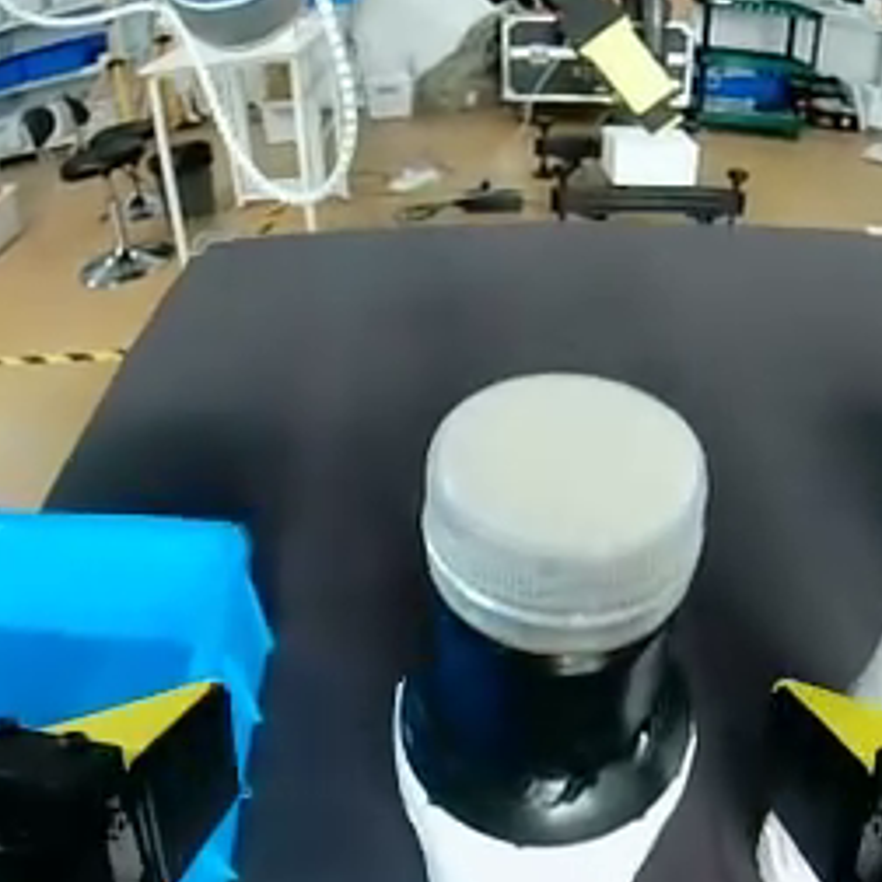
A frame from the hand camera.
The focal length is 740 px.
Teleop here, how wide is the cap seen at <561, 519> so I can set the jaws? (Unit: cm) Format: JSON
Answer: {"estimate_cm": 3.6}
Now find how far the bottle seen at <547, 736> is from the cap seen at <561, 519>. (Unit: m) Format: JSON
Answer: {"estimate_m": 0.041}
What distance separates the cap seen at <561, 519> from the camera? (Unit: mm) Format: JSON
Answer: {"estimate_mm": 92}
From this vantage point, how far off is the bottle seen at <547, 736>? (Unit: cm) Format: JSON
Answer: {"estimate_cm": 10.9}
